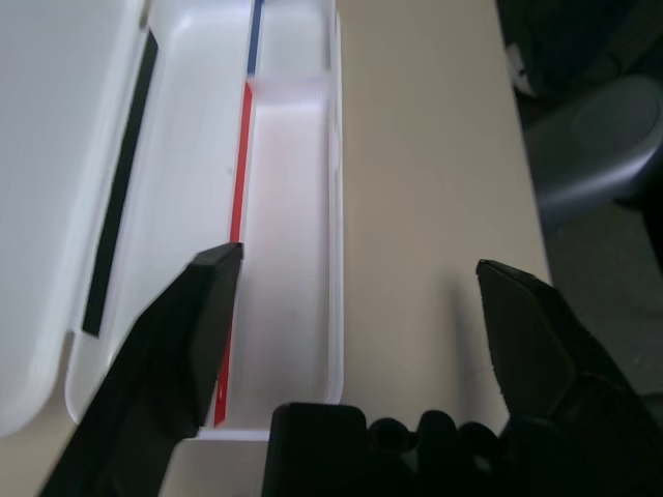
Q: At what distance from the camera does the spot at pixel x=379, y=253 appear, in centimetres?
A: 15.2cm
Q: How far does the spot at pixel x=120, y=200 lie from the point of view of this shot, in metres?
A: 0.159m
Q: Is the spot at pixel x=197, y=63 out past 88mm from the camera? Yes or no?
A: yes
